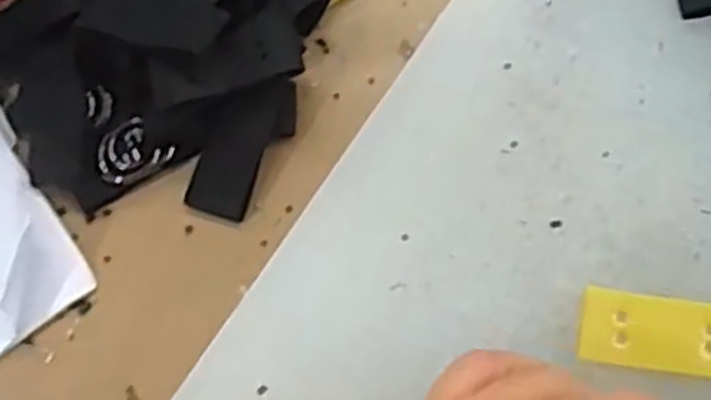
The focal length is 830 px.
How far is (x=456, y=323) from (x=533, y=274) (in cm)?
3.3

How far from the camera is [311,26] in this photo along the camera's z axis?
1.246ft

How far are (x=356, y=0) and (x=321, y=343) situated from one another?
0.166 m

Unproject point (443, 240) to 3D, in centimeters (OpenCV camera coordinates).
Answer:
(3.3, 1.5, 30.7)

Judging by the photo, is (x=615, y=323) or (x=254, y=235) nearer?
(x=615, y=323)

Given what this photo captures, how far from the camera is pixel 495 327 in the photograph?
29.6cm

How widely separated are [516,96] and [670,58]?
6.5 centimetres

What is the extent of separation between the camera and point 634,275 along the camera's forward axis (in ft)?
0.956

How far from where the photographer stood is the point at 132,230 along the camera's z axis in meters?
0.367

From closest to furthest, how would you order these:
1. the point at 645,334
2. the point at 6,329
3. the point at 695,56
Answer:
the point at 645,334
the point at 695,56
the point at 6,329

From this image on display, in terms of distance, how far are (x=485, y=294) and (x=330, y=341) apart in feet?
0.187

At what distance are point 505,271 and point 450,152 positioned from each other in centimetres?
5.0

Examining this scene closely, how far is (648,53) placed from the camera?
0.317 m

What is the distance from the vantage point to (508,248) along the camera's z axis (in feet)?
0.994

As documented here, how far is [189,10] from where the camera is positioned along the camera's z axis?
1.181 ft

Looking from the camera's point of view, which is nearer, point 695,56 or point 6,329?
point 695,56

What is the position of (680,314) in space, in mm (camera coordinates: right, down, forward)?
(115, 41, 285)

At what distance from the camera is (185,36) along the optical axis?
35.3 cm

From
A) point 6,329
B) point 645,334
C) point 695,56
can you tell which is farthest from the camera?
point 6,329

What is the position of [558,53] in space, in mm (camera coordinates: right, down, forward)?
(82, -59, 323)

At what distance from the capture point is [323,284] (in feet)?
1.012

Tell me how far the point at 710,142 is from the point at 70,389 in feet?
0.869
